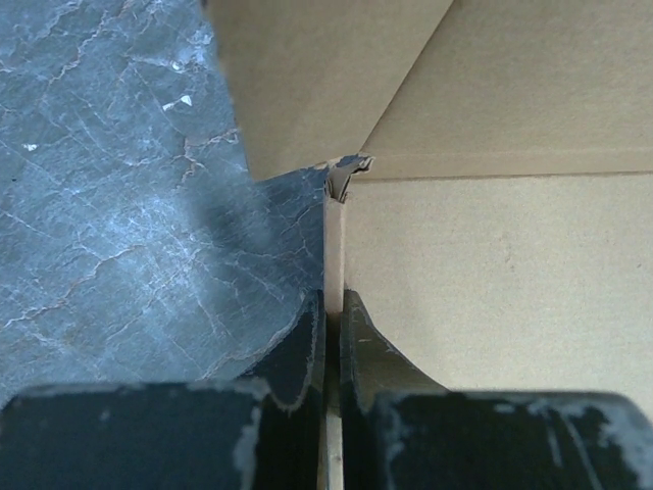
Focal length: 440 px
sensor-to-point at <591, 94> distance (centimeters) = 12
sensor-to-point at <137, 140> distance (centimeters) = 14
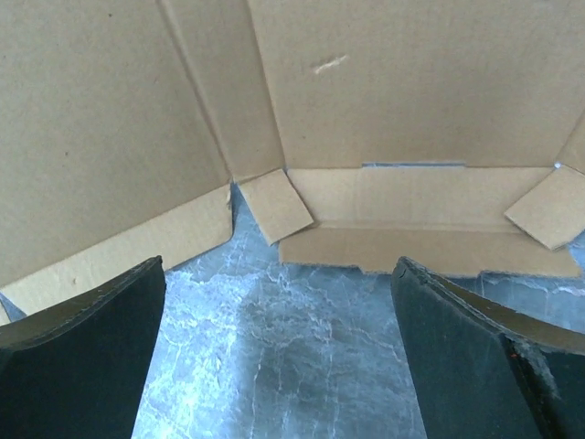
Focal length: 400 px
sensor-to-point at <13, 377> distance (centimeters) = 6
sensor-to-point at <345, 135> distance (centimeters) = 19
